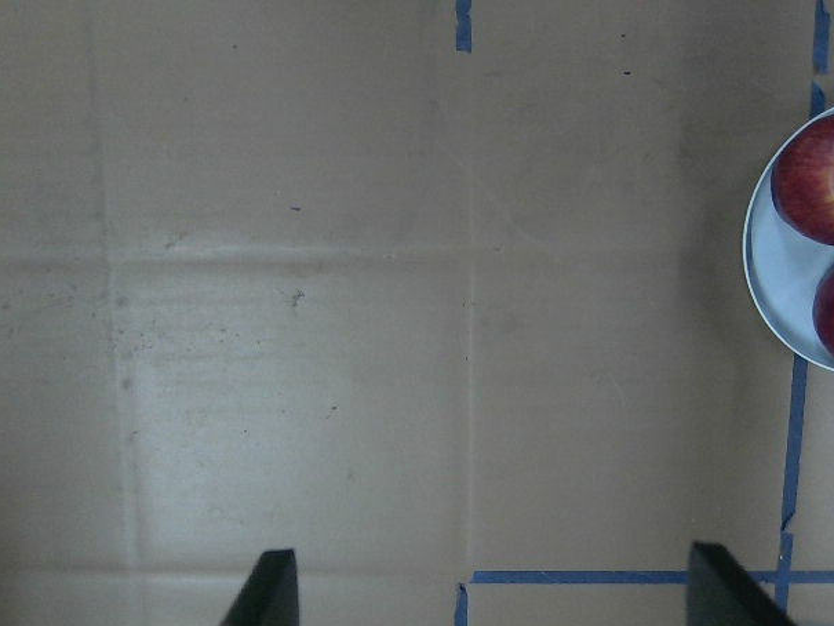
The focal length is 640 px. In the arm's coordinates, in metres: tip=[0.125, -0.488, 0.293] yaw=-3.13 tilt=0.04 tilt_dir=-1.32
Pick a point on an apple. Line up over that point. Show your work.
Apple: at (826, 171)
Where the gripper would land: (465, 385)
Error right in the image ≈ 0.205 m
Error up in the image ≈ 0.130 m
Image right, in the arm's axes = (cos(yaw), sin(yaw)) = (cos(-3.13), sin(-3.13)) = (-1.000, -0.012)
Image up, in the arm's axes = (-sin(yaw), cos(yaw)) = (0.012, -1.000)
Move = error right · image right + error up · image up = 0.205 · (-1.000, -0.012) + 0.130 · (0.012, -1.000) = (-0.203, -0.132) m
Goal = tip + move = (0.125, -0.488) + (-0.203, -0.132) = (-0.078, -0.620) m
Length of the move = √((-0.203)² + (-0.132)²) = 0.242 m
Lined up to begin with (within 0.02 m)? 0.242 ≥ 0.02, so no
